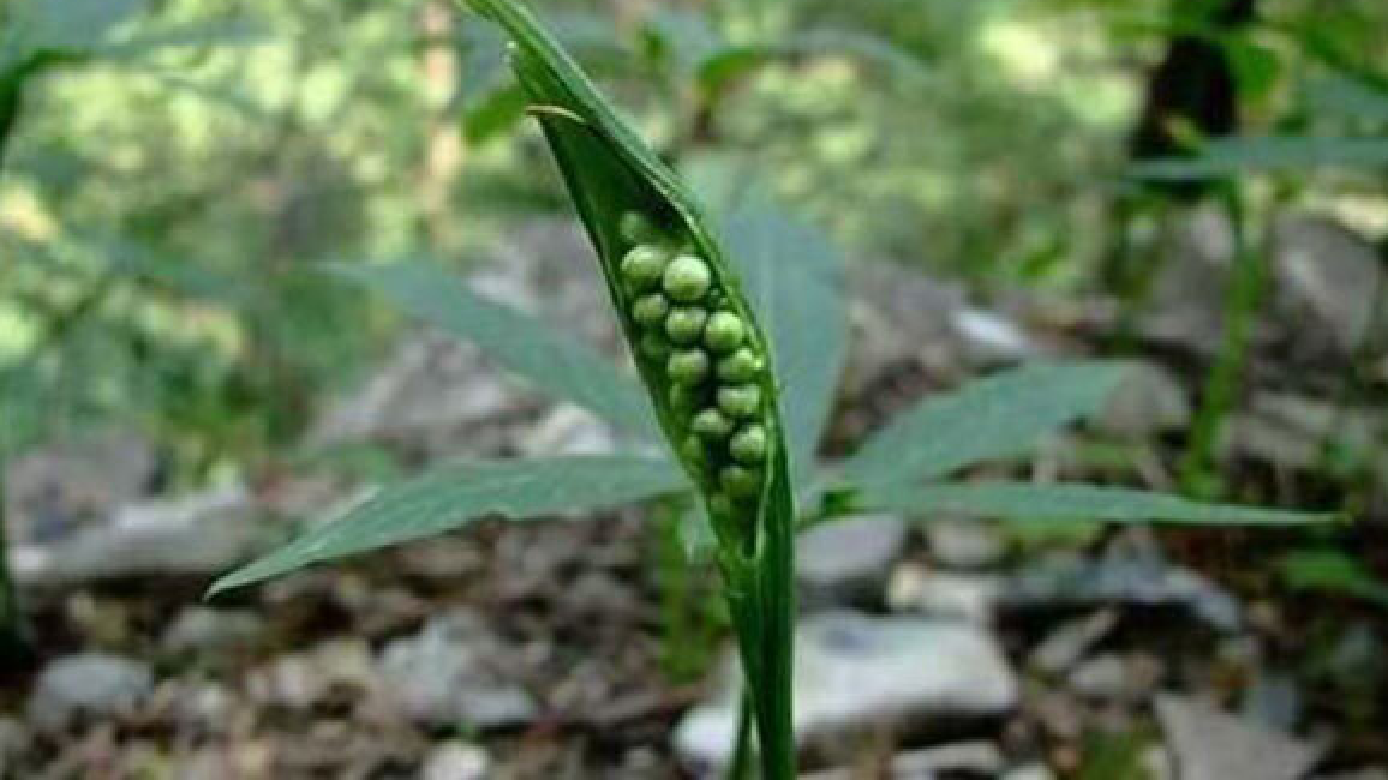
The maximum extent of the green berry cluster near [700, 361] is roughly 3 centimetres.
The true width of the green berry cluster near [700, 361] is 1 centimetre.
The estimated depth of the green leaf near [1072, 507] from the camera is 31 centimetres.
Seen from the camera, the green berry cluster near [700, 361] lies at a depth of 27 centimetres.
